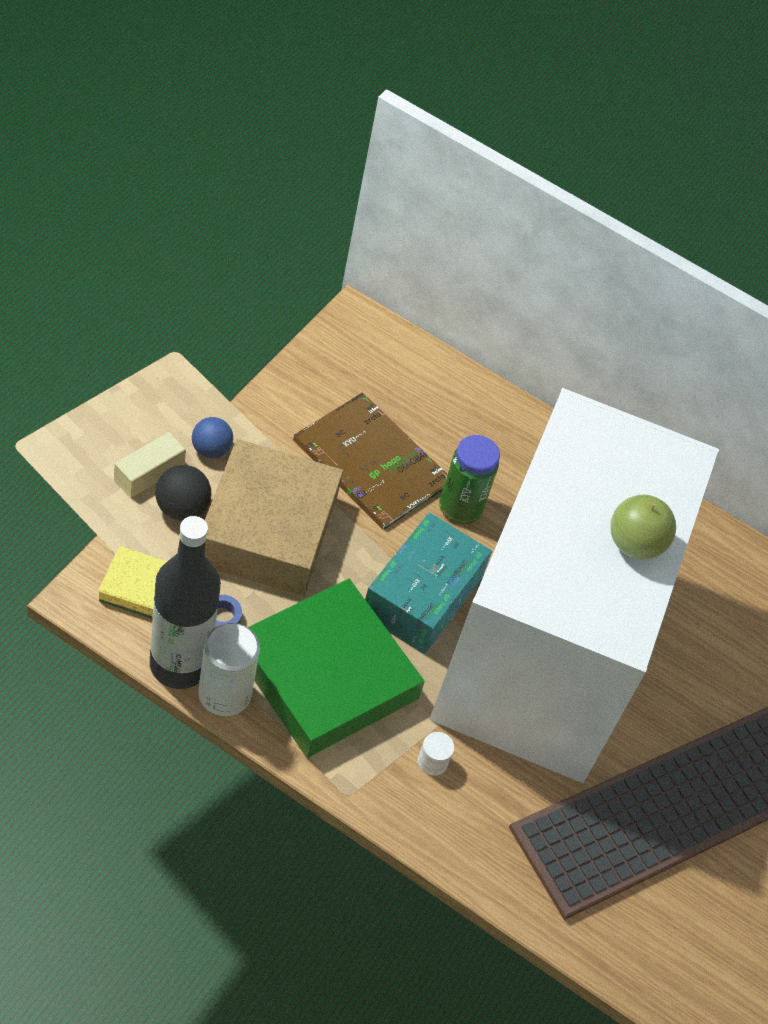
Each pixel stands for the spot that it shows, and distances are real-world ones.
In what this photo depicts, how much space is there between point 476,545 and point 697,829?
0.456 m

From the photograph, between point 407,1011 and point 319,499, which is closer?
point 319,499

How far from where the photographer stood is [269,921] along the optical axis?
9.494 ft

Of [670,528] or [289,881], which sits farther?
[289,881]

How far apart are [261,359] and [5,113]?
36.45 inches

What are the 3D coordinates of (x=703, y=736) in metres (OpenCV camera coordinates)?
(0.409, 0.287, 2.136)

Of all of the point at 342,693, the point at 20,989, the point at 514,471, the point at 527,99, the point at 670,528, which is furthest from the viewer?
the point at 527,99

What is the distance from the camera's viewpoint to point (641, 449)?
6.702 feet

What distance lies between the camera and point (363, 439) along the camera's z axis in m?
2.328

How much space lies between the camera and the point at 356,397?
237.0cm

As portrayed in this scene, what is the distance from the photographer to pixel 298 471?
221.2 cm

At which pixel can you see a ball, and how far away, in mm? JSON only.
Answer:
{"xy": [212, 437], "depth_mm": 2242}

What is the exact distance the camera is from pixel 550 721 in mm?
2005

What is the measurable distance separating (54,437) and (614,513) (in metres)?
0.796

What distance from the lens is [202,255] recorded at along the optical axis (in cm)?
376.5

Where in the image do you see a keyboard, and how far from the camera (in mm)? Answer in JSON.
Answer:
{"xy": [650, 816], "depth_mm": 2057}

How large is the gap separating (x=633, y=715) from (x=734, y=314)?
0.530 meters

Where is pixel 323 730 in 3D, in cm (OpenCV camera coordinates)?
(-7.3, 26.4, 201.9)

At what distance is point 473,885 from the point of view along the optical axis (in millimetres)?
1985
